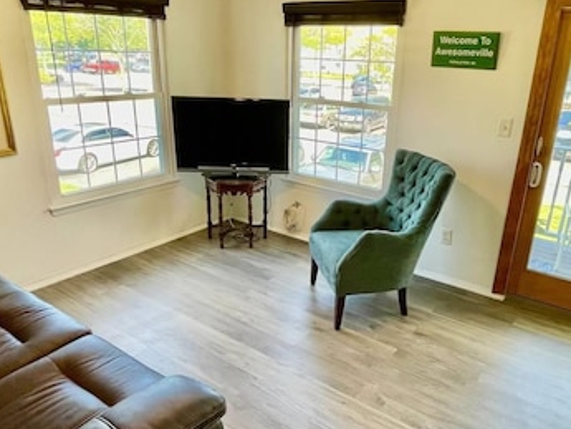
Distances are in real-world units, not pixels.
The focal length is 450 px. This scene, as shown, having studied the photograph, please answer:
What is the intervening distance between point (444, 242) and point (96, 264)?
8.65 ft

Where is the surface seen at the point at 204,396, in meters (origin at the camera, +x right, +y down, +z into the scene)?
(-0.25, 0.57, 1.40)

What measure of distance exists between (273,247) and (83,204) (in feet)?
4.95

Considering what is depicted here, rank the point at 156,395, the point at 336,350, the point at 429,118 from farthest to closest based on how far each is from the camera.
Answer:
the point at 429,118 > the point at 336,350 > the point at 156,395

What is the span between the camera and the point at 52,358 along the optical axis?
1.80 meters

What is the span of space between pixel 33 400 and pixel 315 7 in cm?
301

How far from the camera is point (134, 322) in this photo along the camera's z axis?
2804 millimetres

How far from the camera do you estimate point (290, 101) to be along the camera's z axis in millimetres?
3789

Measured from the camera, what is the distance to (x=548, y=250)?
2.89 metres

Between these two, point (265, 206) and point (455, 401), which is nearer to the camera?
point (455, 401)

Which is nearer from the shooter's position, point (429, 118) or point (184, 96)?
point (429, 118)

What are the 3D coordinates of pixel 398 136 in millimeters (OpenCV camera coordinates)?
(849, -571, 3275)

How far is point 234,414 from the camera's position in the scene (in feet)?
6.83

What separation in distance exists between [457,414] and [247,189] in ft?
7.65

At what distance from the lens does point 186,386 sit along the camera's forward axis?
143 cm

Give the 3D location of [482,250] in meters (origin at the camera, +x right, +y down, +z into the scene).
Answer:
(1.40, 0.26, 3.05)

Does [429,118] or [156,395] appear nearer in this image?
[156,395]

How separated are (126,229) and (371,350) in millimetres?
2222

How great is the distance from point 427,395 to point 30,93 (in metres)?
2.95

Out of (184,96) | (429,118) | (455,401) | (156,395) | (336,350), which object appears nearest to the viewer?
(156,395)

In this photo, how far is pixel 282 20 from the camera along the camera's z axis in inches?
145

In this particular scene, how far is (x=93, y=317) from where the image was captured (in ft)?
9.37

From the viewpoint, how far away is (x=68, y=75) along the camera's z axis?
10.3 feet
